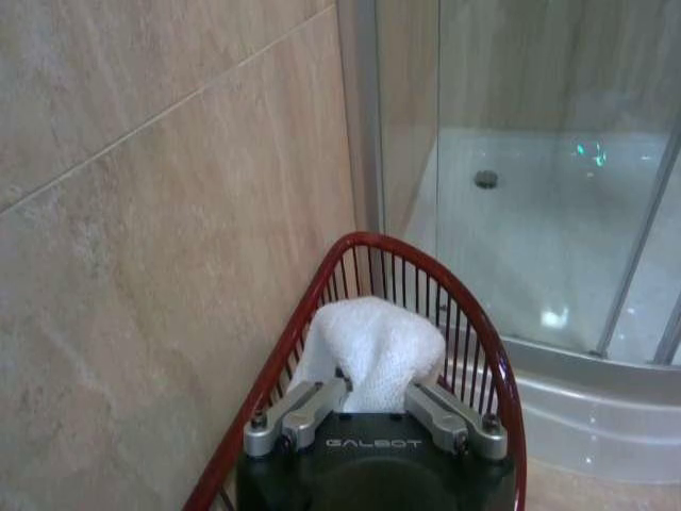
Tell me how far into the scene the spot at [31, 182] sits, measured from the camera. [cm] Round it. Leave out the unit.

17

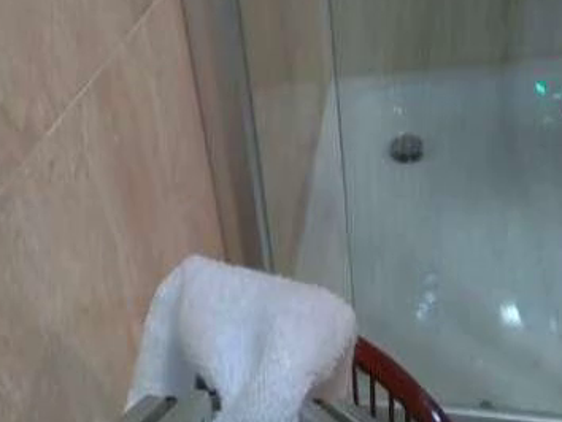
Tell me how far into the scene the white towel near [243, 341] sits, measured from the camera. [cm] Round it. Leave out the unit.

17

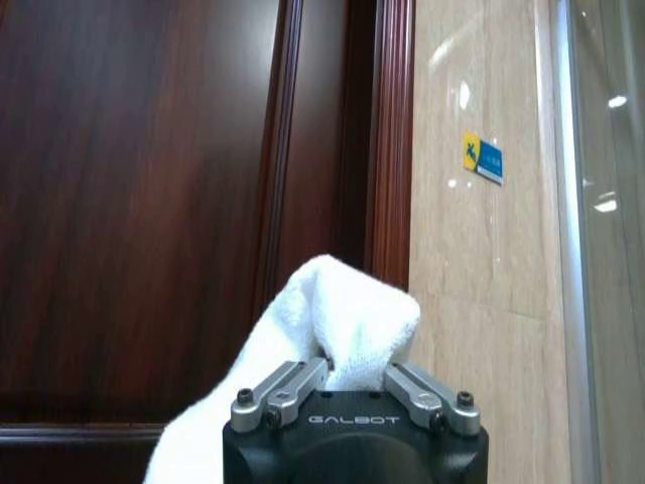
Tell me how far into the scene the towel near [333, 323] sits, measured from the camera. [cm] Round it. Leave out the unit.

18

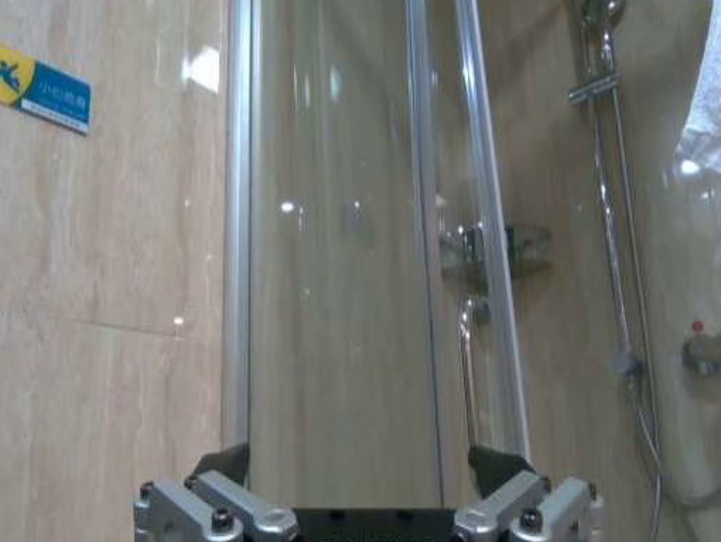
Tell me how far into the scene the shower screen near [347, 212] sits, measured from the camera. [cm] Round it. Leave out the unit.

66

